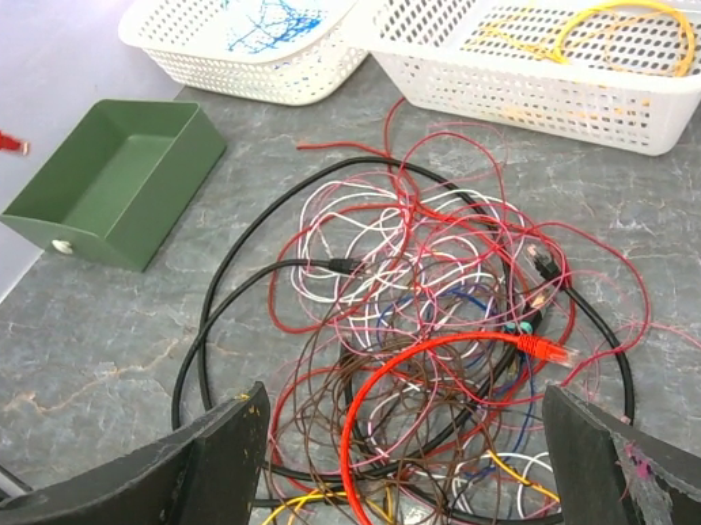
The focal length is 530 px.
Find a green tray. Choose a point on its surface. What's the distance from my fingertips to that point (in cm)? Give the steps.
Where the fingertips would meet: pixel (405, 401), depth ≈ 14.9 cm
Green tray: pixel (105, 202), depth ≈ 65.0 cm
Forward = object depth - fingertip depth = 65.0 - 14.9 = 50.1 cm
Right of the fingertips ≈ -37.7 cm
Down from the fingertips ≈ -17.4 cm
Distance = √(forward² + right² + down²) = √(50.1² + (-37.7)² + (-17.4)²) = 65.1 cm
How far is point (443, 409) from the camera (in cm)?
39.6
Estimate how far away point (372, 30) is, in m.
0.521
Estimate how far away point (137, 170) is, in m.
0.665
